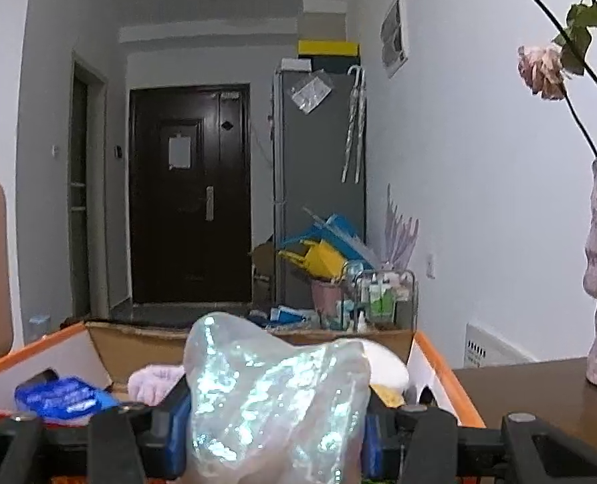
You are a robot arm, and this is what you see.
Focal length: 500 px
* **far object point (217, 96) vs point (98, 330):** Point (217, 96).
* **shallower of point (347, 71) and point (405, 159):** Point (405, 159).
* **depth of point (279, 219):** 2.98 m.
* **point (83, 120) distance from lens:** 3.71 m.
* **point (279, 219) distance from point (405, 159):** 1.05 m.
* **straight-line distance point (347, 71) to point (83, 120):** 2.18 m.
